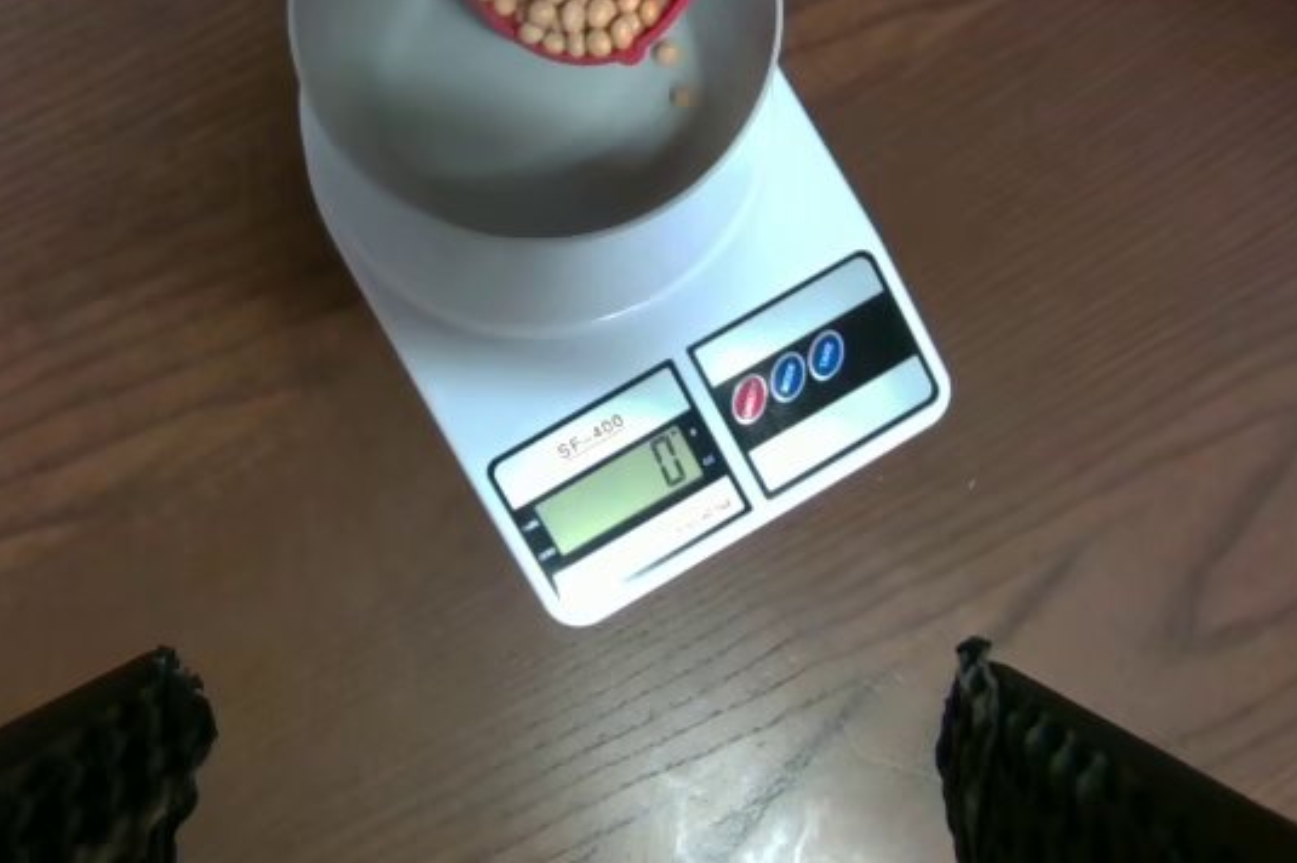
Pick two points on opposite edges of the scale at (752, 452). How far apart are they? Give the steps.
Physical span ≈ 15.2 cm
Edges: (415, 382), (828, 150)
Span in pixels = √((828 - 415)² + (382 - 150)²) = 474 px
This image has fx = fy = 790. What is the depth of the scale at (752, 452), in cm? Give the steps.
Distance = focal length × physical span / span in pixels = 790 × 15.2 / 474 = 25.3 cm
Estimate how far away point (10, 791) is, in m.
0.068
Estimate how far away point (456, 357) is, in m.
0.245
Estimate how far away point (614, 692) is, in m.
0.266
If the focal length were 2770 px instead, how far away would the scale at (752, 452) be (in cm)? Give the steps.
Distance = focal length × physical span / span in pixels = 2770 × 15.2 / 474 = 88.8 cm
